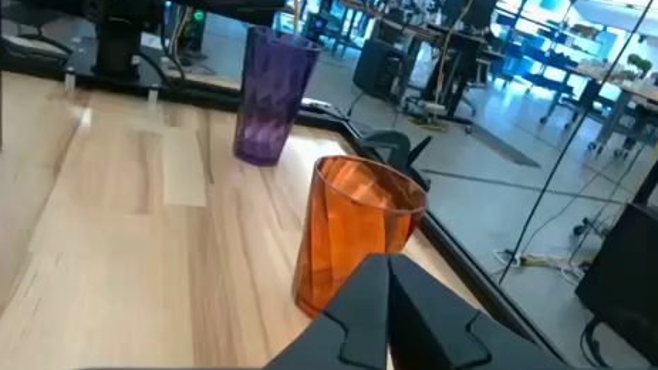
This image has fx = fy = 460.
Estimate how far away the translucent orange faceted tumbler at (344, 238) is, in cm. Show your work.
Physical size ≈ 7.3 cm
Edges: (305, 231), (401, 250)
Size in the image = √((401 - 305)² + (250 - 231)²) = 98 px
Distance from the camera = focal length · physical size / size in the image = 460 · 7.3 / 98 = 34.3 cm
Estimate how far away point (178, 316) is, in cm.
32.1
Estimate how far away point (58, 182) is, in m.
0.42
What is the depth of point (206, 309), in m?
0.34
